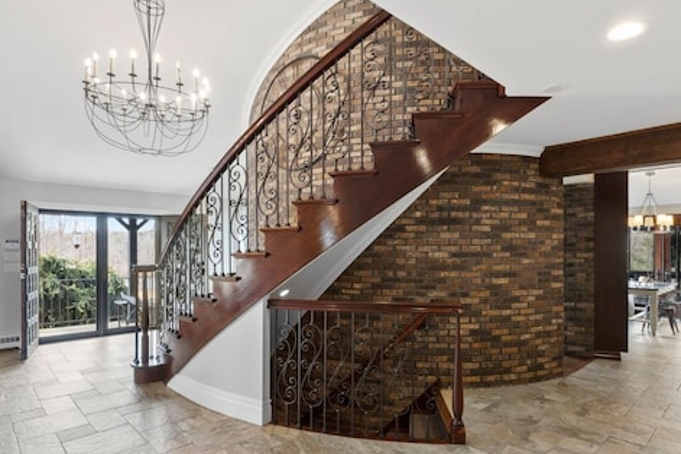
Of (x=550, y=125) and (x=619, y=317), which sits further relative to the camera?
(x=619, y=317)

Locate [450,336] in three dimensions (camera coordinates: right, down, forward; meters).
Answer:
(1.20, 1.19, 4.19)

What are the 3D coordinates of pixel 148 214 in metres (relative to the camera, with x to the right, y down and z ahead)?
(-3.54, -0.20, 7.56)

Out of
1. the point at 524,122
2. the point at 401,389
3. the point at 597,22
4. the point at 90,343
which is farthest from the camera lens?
the point at 90,343

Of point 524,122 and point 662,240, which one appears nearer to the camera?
point 524,122

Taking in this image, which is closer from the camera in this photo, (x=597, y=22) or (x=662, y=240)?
(x=597, y=22)

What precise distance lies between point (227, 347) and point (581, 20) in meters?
3.37

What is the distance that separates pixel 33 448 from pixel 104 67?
386 centimetres

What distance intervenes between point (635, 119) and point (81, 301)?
8.30 meters

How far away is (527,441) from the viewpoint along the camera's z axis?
2.86 m

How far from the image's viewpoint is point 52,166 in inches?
237

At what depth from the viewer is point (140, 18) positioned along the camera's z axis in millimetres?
4116

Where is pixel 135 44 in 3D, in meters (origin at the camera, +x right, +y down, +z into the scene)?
(-2.17, -1.93, 4.44)

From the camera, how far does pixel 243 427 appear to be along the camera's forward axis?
3173mm

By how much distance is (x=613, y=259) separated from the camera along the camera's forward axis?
17.4ft

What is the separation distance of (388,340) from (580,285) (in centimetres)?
315

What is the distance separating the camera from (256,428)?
315cm

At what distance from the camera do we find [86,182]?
666cm

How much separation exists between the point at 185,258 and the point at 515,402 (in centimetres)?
364

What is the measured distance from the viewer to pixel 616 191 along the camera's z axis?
17.5ft

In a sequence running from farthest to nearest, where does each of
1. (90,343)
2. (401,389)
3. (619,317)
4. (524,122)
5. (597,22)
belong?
(90,343) > (619,317) > (401,389) > (524,122) > (597,22)

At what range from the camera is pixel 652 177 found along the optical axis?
7155 mm

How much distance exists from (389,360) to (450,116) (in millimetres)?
2710
